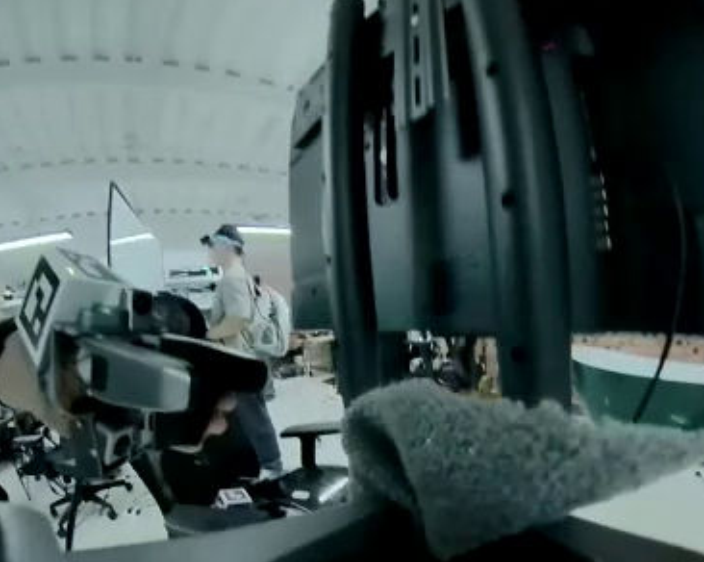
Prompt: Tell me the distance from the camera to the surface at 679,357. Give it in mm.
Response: Estimated at 1207 millimetres.

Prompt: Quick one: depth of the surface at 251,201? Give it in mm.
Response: The surface at 251,201 sits about 4518 millimetres away.

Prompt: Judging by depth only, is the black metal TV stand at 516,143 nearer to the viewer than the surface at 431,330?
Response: yes

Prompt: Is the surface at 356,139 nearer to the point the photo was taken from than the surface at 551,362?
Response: no

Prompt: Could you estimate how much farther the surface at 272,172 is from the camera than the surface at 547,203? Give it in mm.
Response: Around 3648 millimetres, I think.

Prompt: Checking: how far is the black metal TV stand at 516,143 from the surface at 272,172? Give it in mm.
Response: It comes to 4015 millimetres.

